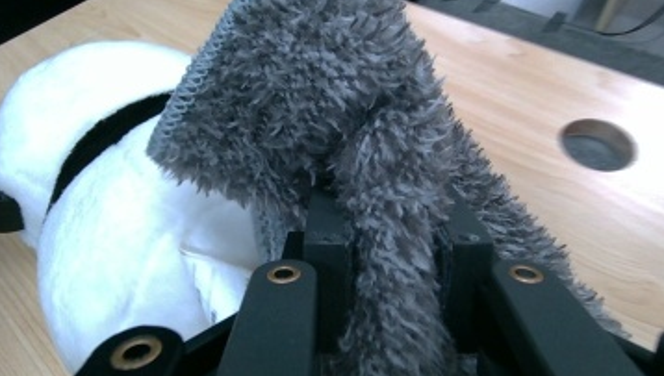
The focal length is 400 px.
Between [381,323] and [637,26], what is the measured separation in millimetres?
1643

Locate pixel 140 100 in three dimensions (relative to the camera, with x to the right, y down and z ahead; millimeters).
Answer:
(-91, -42, 194)

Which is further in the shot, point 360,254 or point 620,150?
point 620,150

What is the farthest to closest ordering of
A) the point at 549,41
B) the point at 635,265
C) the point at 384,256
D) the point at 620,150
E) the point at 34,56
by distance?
the point at 549,41, the point at 34,56, the point at 620,150, the point at 635,265, the point at 384,256

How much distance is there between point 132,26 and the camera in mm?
442

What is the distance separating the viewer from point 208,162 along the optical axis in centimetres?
9.1

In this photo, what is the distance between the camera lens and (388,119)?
8.5cm

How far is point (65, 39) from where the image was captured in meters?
0.442

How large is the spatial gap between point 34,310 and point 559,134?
37.0cm

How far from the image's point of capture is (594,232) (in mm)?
238

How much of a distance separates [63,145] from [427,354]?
0.196 meters

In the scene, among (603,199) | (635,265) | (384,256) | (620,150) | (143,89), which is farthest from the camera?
(620,150)

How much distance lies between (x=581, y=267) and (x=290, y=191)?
20.9cm

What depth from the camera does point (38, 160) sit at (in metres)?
0.201

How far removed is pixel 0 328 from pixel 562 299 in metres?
0.311

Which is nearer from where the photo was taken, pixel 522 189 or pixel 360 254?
pixel 360 254

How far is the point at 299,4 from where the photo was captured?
85 mm

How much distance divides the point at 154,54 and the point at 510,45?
0.290 m

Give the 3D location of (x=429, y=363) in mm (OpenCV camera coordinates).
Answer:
(18, 33, 74)

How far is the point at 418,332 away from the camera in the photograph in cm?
7.5

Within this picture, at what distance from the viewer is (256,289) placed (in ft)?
0.222

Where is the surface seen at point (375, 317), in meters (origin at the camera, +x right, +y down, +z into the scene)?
(0.008, 0.025, 0.076)

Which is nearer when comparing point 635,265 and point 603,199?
point 635,265
